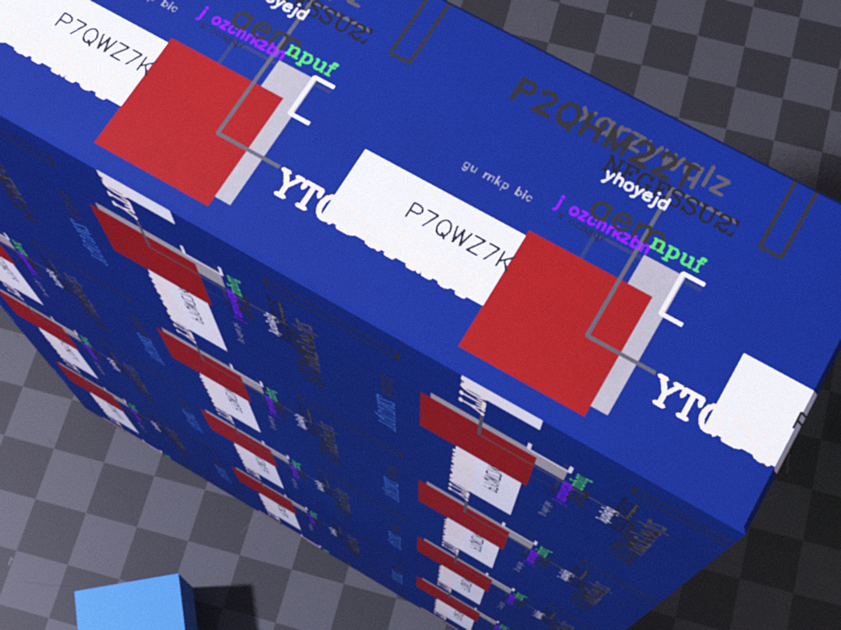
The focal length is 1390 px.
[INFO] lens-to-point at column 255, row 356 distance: 268 millimetres
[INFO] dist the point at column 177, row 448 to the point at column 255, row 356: 192 millimetres
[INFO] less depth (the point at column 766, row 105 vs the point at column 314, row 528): the point at column 314, row 528
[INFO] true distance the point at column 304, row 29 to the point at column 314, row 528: 246 millimetres
